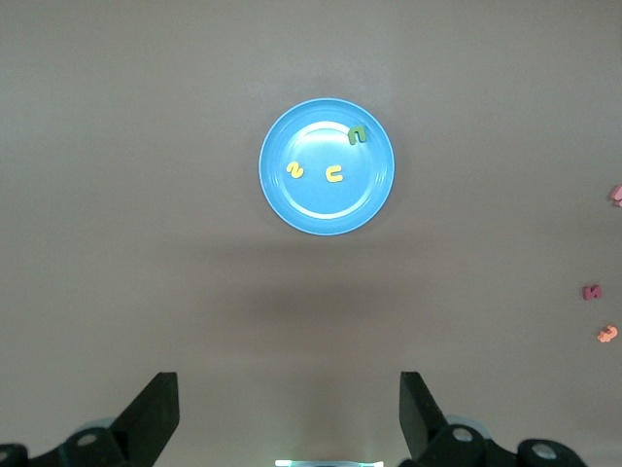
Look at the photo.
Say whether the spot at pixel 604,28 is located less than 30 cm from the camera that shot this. No
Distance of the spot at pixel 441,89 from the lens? 54.9 cm
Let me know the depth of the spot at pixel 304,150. 56.2 cm
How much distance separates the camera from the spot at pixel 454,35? 53.4 cm
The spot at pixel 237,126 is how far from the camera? 56.2 cm
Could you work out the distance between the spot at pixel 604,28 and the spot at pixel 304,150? 45.8 cm
